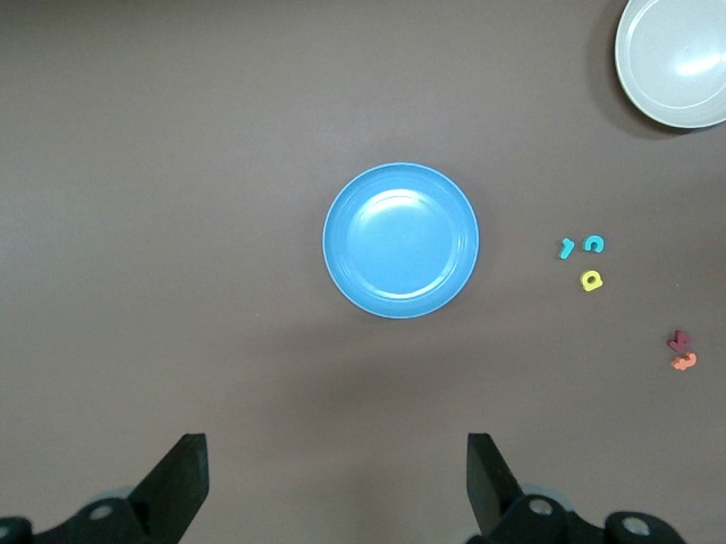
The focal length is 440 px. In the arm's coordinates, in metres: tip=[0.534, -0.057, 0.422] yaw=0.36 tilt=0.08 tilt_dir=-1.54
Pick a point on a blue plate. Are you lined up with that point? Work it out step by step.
Blue plate: at (399, 232)
Spot straight below the gripper: (367, 270)
Gap right in the image: about 0.043 m
Gap up in the image: about 0.049 m
Image right, in the arm's axes = (cos(yaw), sin(yaw)) = (cos(0.36), sin(0.36)) = (0.936, 0.352)
Image up, in the arm's axes = (-sin(yaw), cos(yaw)) = (-0.352, 0.936)
Move = gap right * image right + gap up * image up = 0.043 * (0.936, 0.352) + 0.049 * (-0.352, 0.936) = (0.023, 0.061) m
Goal = tip + move = (0.534, -0.057) + (0.023, 0.061) = (0.557, 0.004) m
Length of the move = sqrt(0.023^2 + 0.061^2) = 0.065 m
Lined up (within 0.02 m)? 0.065 >= 0.02, so no
